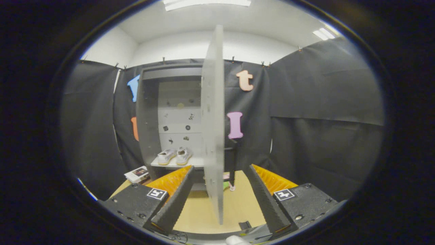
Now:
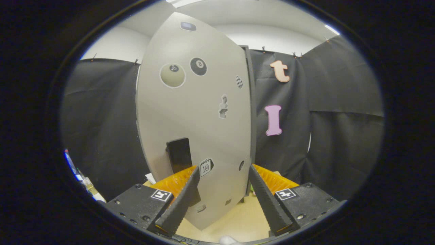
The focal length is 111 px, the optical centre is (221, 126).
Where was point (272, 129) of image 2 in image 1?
[234, 133]
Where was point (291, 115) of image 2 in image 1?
[252, 121]
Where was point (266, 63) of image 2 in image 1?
[233, 72]
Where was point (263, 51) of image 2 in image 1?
[232, 61]
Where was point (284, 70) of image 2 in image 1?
[249, 79]
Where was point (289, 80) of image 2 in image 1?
[253, 89]
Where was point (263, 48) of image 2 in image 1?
[232, 58]
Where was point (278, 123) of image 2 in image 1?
[239, 127]
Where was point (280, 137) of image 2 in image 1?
[243, 140]
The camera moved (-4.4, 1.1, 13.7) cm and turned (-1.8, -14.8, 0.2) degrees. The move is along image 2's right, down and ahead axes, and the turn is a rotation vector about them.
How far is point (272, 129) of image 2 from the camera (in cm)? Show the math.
Same point in image 1: (234, 133)
Lens distortion: too large to triangulate
Estimated depth ≈ 94.3 cm
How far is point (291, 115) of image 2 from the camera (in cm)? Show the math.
Same point in image 1: (252, 121)
Lens distortion: too large to triangulate
Estimated depth ≈ 92.0 cm
